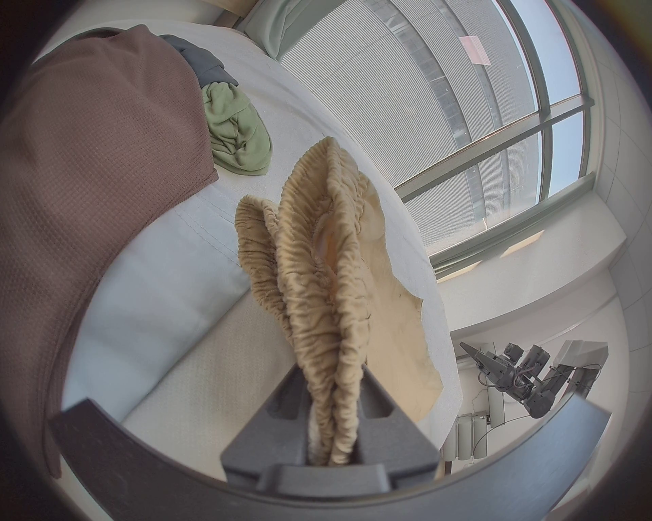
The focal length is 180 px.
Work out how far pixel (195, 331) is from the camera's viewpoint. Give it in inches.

3.6 in

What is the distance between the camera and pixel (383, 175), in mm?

1277 mm

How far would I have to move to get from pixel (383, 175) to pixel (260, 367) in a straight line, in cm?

148.2 cm

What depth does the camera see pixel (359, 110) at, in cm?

87.3 cm

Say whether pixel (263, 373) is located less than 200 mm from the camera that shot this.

yes

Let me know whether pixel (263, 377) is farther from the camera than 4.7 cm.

yes

